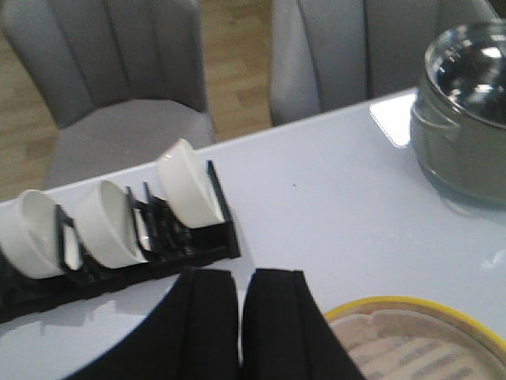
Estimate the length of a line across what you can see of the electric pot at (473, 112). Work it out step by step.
Physical size ≈ 23.9 cm
Edge pixels: (472, 25), (472, 195)
Size in the image = 195 - 25 = 170 px
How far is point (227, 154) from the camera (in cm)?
75.8
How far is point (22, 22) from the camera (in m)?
1.126
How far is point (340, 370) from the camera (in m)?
0.079
